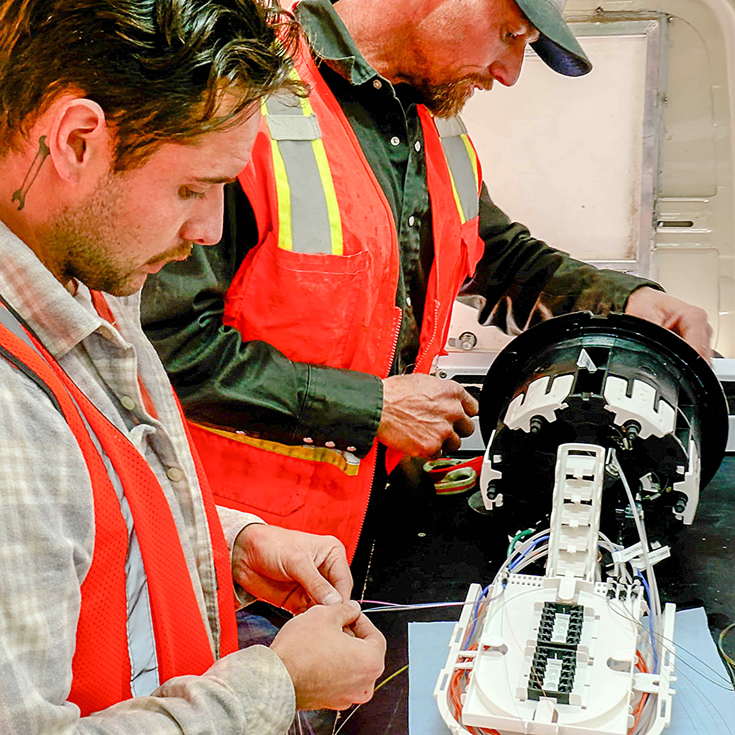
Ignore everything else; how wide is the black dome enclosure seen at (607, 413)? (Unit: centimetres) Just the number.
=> 27.1
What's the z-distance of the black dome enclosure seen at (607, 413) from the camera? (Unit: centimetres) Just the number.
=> 145.9
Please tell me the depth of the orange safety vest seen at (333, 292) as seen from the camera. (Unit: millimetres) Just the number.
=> 1546
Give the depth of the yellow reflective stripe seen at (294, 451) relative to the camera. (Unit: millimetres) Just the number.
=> 1583
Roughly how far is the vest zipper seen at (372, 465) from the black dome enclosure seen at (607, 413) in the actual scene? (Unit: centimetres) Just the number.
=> 31.2
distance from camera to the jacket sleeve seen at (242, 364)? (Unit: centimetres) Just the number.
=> 151.8
